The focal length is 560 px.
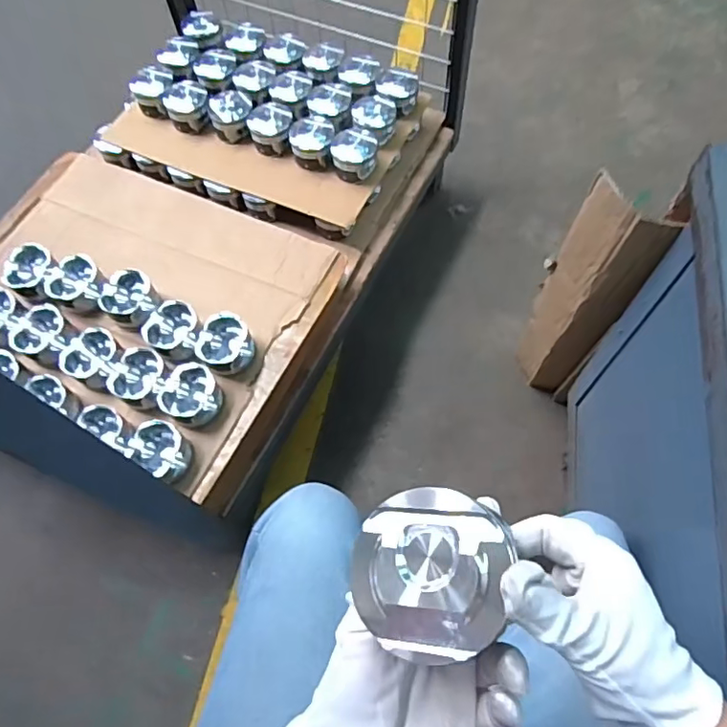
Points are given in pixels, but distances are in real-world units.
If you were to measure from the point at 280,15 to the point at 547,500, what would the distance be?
113.7 centimetres

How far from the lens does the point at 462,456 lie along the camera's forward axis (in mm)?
1100

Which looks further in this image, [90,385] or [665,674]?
[90,385]

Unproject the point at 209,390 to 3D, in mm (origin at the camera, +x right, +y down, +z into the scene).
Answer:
(-232, 43, 852)

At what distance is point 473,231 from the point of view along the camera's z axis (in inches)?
52.56

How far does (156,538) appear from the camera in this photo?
3.384ft

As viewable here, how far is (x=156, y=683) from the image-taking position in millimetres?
987

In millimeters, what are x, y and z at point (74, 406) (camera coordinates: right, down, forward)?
(-449, 68, 880)

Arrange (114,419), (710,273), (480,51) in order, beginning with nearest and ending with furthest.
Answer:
(710,273)
(114,419)
(480,51)

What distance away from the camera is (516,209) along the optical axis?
137.3 cm

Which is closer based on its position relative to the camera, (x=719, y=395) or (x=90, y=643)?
(x=719, y=395)

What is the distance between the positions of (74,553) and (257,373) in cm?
49.6

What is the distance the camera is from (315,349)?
0.992m

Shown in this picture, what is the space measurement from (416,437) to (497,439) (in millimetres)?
164

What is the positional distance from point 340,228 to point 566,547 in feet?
2.785

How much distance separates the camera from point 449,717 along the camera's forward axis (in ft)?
0.970

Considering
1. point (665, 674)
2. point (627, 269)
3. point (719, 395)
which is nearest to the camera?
point (665, 674)

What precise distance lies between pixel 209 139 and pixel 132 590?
0.885 metres

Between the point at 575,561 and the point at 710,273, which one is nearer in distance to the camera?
the point at 575,561

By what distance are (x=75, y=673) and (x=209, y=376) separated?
599 millimetres

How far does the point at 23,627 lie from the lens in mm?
955

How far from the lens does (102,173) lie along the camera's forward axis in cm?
113.6

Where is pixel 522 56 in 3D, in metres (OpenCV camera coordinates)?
(0.440, -0.840, 1.574)
